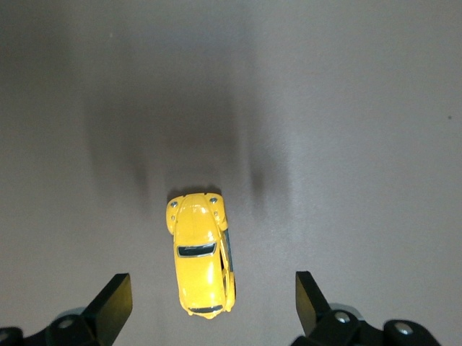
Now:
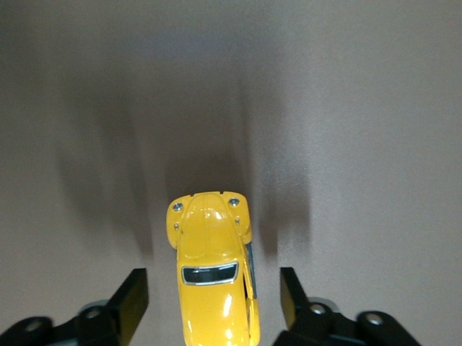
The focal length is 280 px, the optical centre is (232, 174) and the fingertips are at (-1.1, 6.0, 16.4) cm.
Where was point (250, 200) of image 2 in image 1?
[228, 191]
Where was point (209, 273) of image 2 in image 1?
[196, 250]
